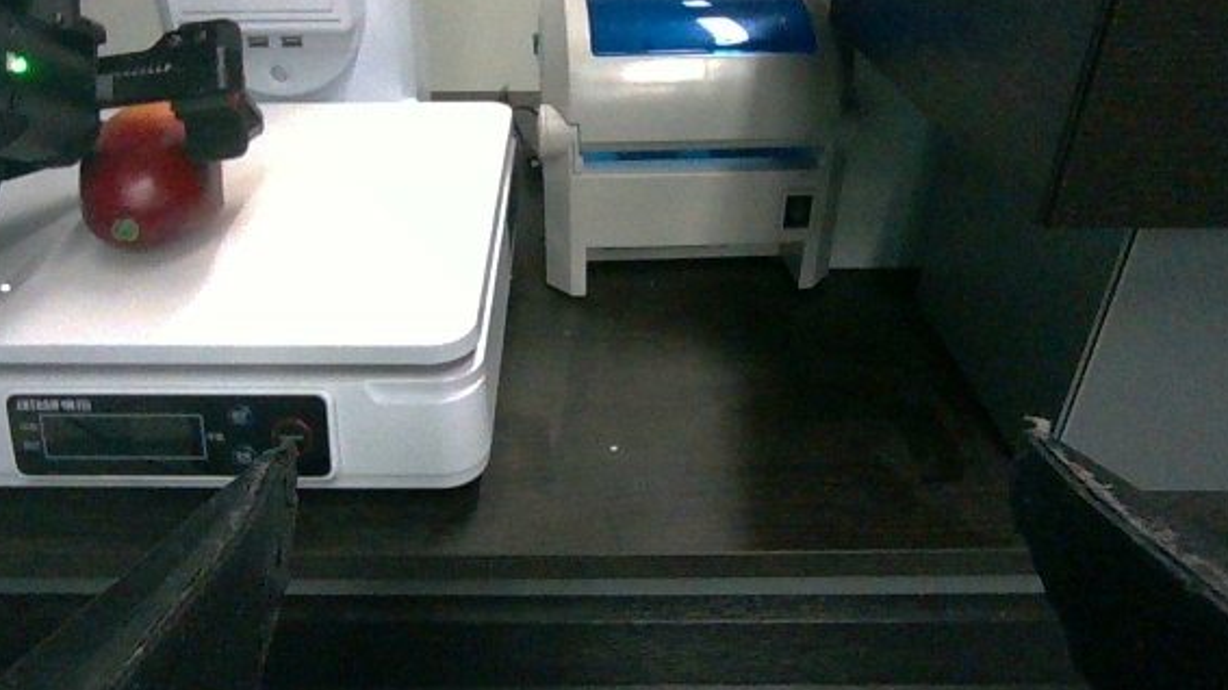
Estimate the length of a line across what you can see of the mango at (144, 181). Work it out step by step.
Physical size: about 5.2 cm
Edges: (89, 228), (185, 147)
Size in pixels = sqrt((185 - 89)^2 + (228 - 147)^2) = 126 px
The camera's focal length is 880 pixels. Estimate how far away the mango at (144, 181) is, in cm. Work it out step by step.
Depth = focal length * physical size / size in pixels = 880 * 5.2 / 126 = 36.3 cm
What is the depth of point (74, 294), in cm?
37.4
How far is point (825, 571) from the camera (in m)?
0.374
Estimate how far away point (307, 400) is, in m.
0.348
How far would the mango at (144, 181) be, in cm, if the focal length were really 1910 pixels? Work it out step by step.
Depth = focal length * physical size / size in pixels = 1910 * 5.2 / 126 = 78.8 cm
